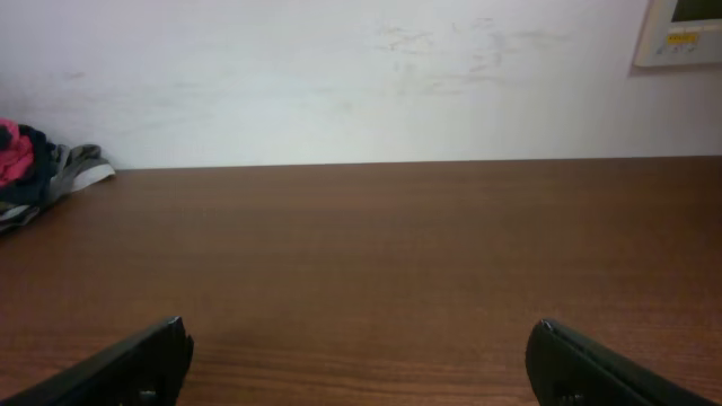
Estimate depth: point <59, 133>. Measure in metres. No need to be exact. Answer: 0.66 metres
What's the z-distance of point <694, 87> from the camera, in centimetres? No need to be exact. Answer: 52 centimetres
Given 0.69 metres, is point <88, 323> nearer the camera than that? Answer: yep
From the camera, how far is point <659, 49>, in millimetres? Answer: 499 millimetres
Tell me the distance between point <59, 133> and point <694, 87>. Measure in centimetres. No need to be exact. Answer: 104 centimetres
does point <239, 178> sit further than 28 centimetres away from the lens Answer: yep
